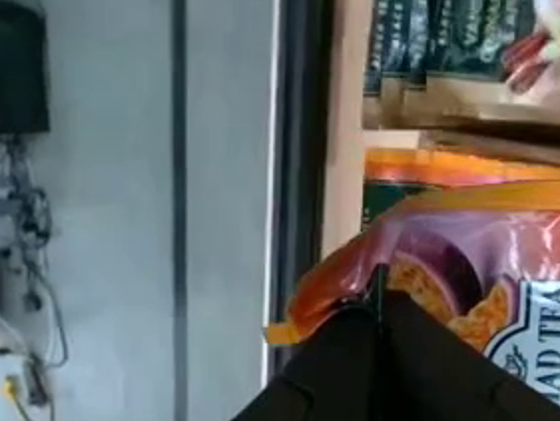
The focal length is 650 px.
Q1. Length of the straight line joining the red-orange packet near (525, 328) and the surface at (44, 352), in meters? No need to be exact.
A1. 2.91 m

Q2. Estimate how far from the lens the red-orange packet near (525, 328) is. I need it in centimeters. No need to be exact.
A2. 11 cm

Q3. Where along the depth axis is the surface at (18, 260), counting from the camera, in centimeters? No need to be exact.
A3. 281 cm

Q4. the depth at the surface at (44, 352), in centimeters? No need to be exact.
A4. 277 cm

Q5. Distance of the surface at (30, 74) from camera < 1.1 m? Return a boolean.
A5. False

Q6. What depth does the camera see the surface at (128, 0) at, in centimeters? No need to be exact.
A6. 197 cm

